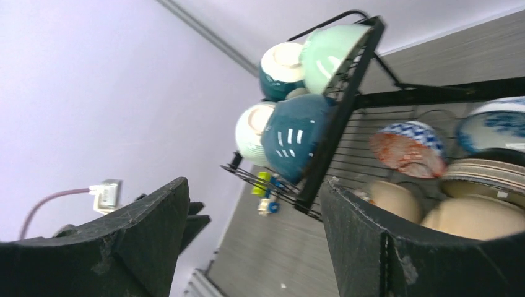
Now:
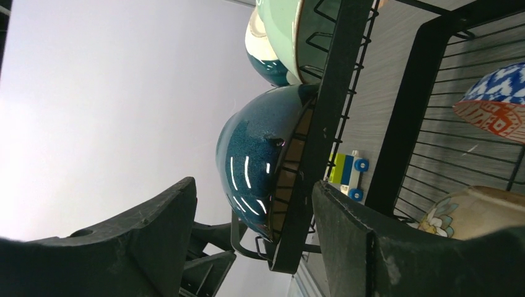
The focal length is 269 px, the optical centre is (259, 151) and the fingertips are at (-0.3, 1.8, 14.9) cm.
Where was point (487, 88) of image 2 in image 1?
[390, 128]
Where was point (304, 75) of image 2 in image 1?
[327, 91]
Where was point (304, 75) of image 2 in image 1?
[327, 92]
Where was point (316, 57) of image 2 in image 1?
[336, 84]
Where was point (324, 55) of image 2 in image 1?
[342, 84]
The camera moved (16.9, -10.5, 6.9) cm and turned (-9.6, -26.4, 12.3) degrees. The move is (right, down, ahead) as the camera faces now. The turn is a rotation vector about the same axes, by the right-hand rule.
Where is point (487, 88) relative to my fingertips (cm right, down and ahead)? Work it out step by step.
In image 1: (390, 128)
Lens distortion: small
Corrected for the turn = (390, 128) rotated by (9.6, 26.4, -12.3) degrees = (601, -3)
Disparity in x = 601 - 487 = 114 px
Pixels from centre = 601 - 259 = 342 px
Depth = (focal length * move right - pixels from centre * move ahead) / disparity = (269 * 16.9 - 342 * 6.9) / 114 = (4546.1 - 2359.8) / 114 = 2186.3 / 114 = 19.2 cm
Right of the camera ~ 16.6 cm
Down from the camera ~ -4.6 cm
From the fingertips = (right, down, depth) - fingertips = (16.6, -4.6, 19.2) - (-0.3, 1.8, 14.9) = (16.9, -6.4, 4.3) cm
Between the fingers? no
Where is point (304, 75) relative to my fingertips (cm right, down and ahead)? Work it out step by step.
In image 1: (327, 91)
Lens distortion: small
Corrected for the turn = (327, 91) rotated by (9.6, 26.4, -12.3) degrees = (472, -18)
Disparity in x = 472 - 304 = 168 px
Pixels from centre = 472 - 259 = 213 px
Depth = (focal length * move right - pixels from centre * move ahead) / disparity = (269 * 16.9 - 213 * 6.9) / 168 = (4546.1 - 1469.7) / 168 = 3076.4 / 168 = 18.3 cm
Right of the camera = (x - centre x) * depth / focal length = (304 - 259) * 18.3 / 269 = 3.1 cm
Down from the camera = (y - centre y) * depth / focal length = (75 - 151) * 18.3 / 269 = -5.2 cm
From the fingertips = (right, down, depth) - fingertips = (3.1, -5.2, 18.3) - (-0.3, 1.8, 14.9) = (3.4, -7.0, 3.4) cm
Between the fingers? no
